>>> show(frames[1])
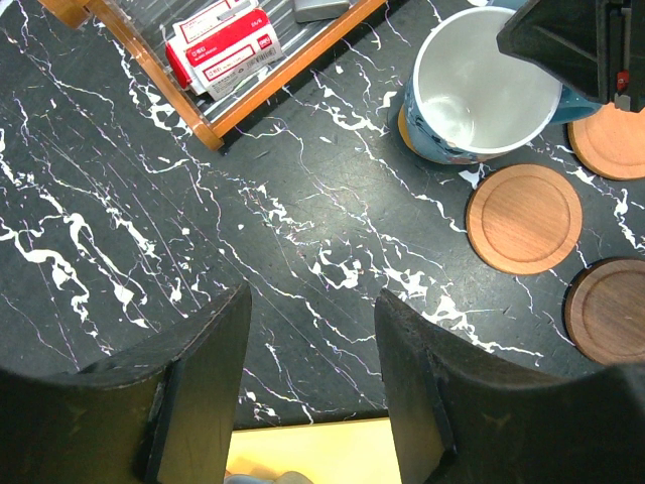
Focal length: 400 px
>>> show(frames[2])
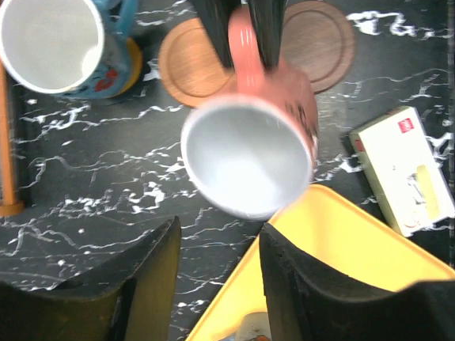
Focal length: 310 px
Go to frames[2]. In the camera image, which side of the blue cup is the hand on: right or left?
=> right
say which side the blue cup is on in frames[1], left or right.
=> right
